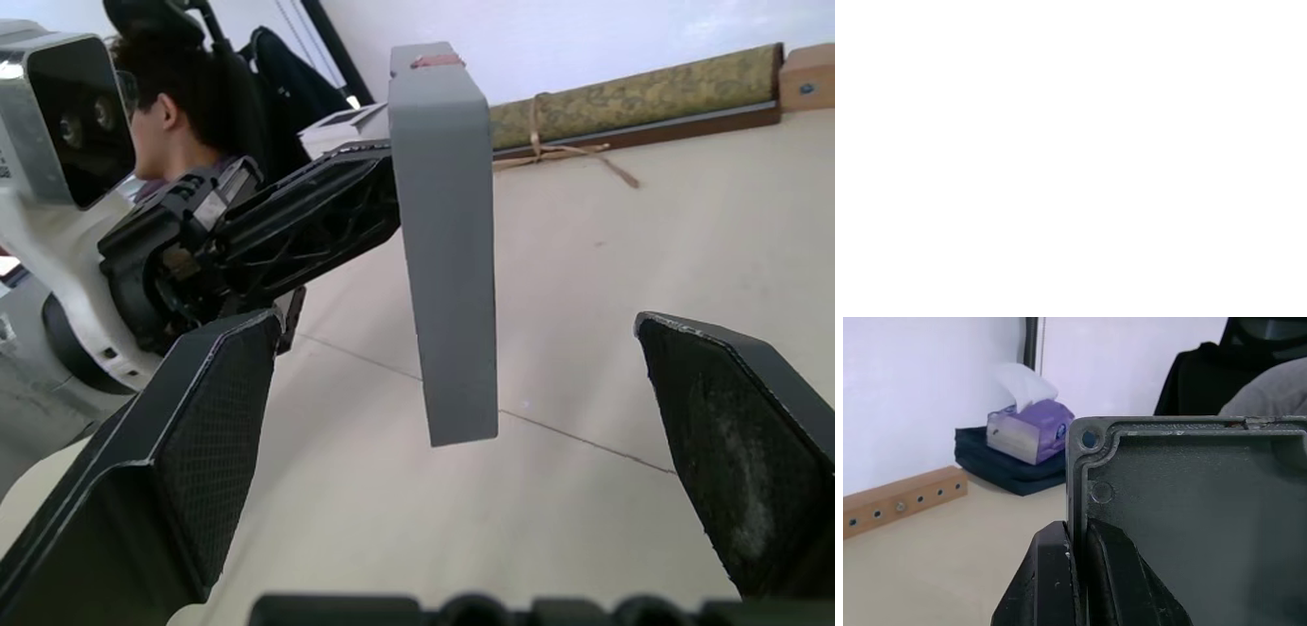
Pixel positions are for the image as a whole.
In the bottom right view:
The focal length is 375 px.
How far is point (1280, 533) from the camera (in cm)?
10.6
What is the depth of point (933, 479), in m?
0.490
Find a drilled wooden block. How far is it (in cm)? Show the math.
Pixel: (880, 506)
Edges: (879, 487), (891, 521)
Size in the image = sqrt((891 - 879)**2 + (521 - 487)**2) = 36 px
Physical size ~ 4.4 cm
Depth = focal length * physical size / size in the image = 375 * 4.4 / 36 = 45.8 cm
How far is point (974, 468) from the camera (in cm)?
56.8
